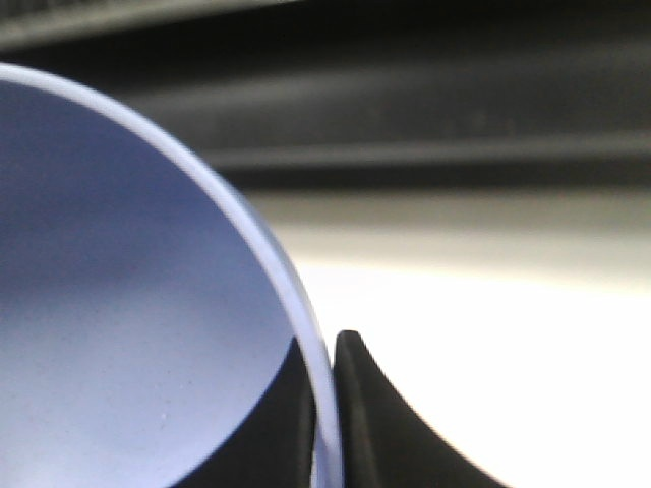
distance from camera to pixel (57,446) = 6.0 inches.
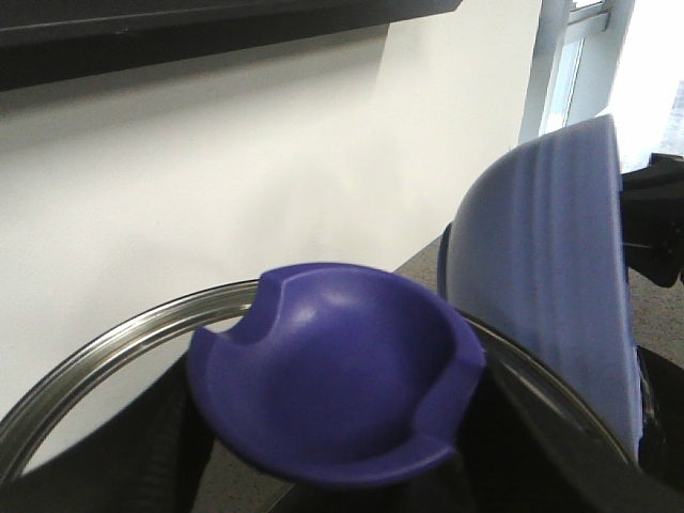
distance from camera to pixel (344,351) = 4.6 inches.
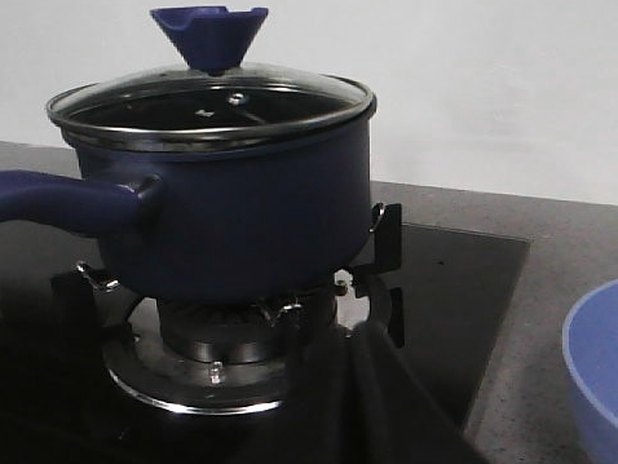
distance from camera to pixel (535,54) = 21.1 inches.
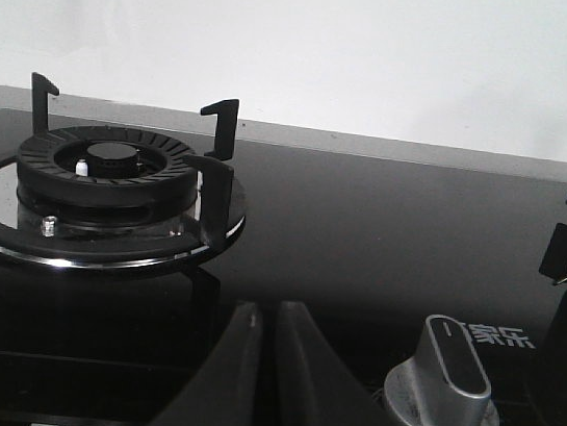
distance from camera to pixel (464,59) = 22.1 inches.
